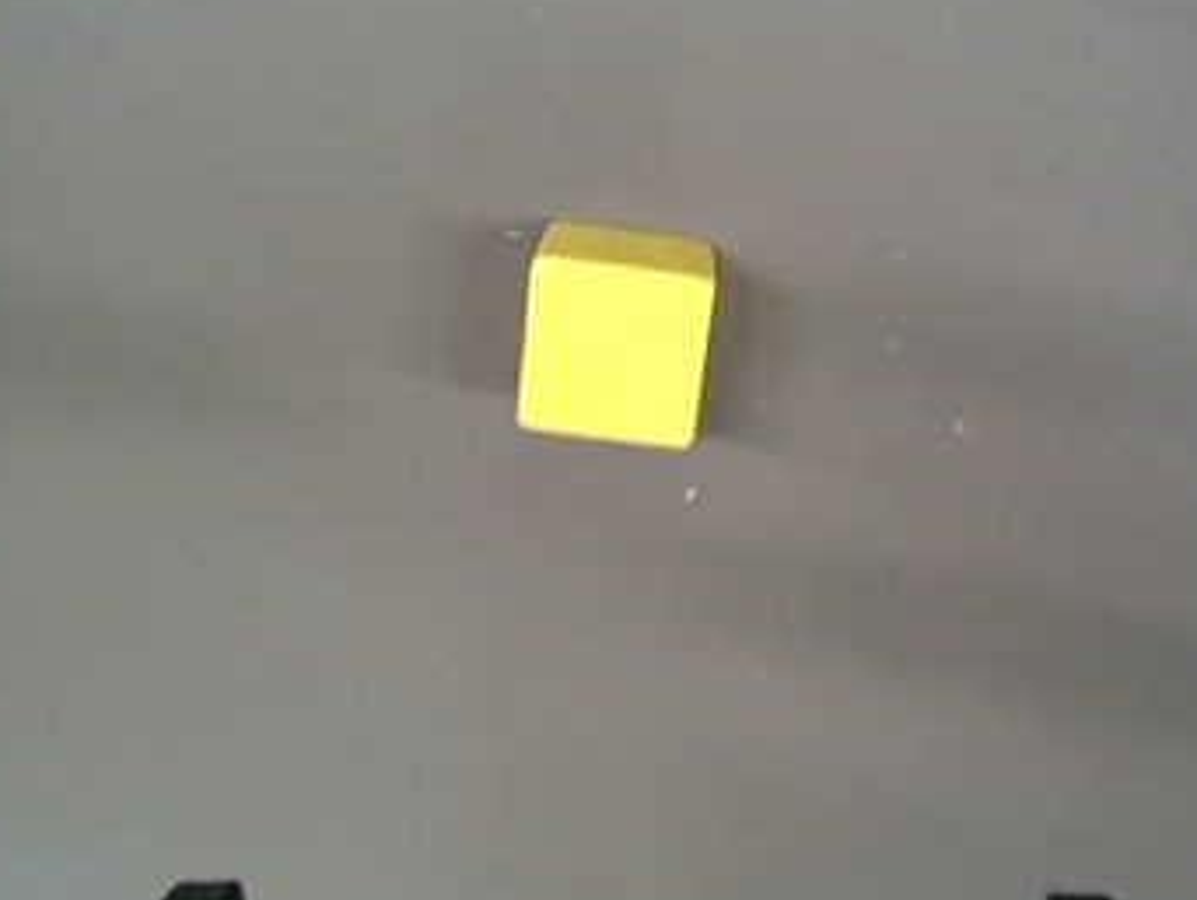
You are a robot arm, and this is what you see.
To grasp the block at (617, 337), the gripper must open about 0.052 m.
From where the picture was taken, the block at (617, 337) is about 0.367 m away.
